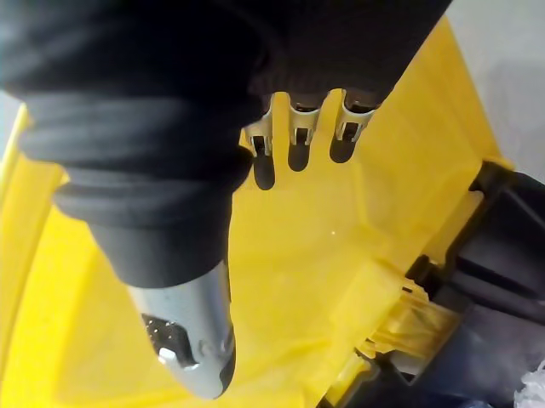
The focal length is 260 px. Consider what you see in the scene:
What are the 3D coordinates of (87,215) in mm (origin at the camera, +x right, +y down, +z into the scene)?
(-38, 1, 54)

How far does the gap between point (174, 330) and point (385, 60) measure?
3.62 inches

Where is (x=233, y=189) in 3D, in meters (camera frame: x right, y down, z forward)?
(-0.007, -0.006, 0.061)

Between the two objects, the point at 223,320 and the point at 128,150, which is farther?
the point at 223,320

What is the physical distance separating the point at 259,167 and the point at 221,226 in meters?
0.10

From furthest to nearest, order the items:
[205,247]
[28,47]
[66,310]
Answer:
[66,310], [205,247], [28,47]

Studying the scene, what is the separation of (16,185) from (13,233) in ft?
0.11

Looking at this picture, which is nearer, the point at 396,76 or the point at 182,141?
the point at 182,141

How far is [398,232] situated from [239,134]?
0.913ft

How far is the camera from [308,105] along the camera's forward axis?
12.0cm

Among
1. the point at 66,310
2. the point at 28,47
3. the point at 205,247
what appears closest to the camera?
the point at 28,47

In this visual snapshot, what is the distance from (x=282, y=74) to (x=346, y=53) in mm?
17

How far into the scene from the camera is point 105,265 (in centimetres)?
19.1

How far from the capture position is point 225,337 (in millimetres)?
75

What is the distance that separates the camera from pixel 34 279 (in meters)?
0.18

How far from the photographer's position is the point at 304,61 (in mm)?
65

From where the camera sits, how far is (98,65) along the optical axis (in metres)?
0.04

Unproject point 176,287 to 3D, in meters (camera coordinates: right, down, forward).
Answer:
(-0.021, 0.018, 0.061)

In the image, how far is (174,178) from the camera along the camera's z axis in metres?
0.05

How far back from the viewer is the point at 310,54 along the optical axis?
0.209ft

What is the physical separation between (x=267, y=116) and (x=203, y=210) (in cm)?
8.5

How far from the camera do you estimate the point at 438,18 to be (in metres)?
0.06
